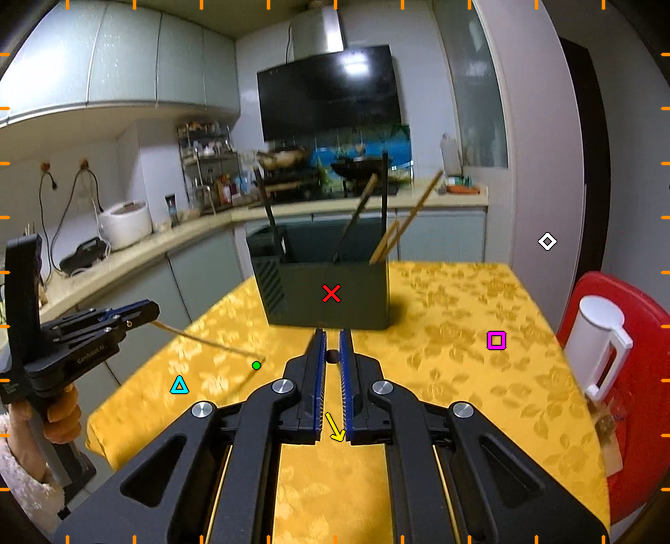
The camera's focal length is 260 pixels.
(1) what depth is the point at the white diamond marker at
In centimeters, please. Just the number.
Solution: 63.0
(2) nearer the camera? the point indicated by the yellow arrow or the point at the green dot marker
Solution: point indicated by the yellow arrow
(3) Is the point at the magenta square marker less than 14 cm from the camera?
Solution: No
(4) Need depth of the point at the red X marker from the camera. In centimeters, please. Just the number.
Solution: 38.2
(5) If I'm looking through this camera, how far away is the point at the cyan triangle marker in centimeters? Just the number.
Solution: 31.0
